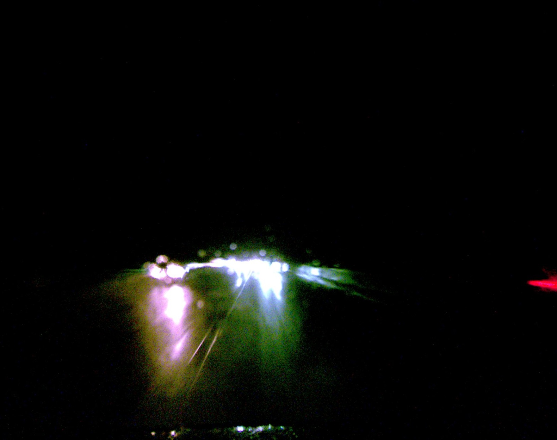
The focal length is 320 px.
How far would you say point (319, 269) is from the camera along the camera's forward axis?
72.5 feet

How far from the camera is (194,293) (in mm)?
15461

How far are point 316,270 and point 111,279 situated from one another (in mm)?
16386

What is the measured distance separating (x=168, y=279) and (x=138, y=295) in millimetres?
7235

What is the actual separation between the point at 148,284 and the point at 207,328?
662 inches

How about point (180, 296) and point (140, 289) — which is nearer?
point (180, 296)

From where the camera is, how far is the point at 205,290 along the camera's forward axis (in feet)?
56.4

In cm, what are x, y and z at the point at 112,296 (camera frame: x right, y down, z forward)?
(-817, 372, 1496)

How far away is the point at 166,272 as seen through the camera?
2275 cm

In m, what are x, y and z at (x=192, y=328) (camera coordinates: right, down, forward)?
(-2.10, 2.63, 7.44)

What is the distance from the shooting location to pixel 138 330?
291 inches

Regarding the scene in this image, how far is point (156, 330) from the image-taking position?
7.34 metres

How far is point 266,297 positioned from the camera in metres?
13.0

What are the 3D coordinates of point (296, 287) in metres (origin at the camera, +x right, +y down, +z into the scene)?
(1.03, 3.69, 17.40)

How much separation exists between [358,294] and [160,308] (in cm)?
761

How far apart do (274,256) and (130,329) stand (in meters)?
5.64

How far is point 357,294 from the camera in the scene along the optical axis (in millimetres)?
12899

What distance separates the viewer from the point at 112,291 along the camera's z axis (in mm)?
17390

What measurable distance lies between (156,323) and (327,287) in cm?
1065
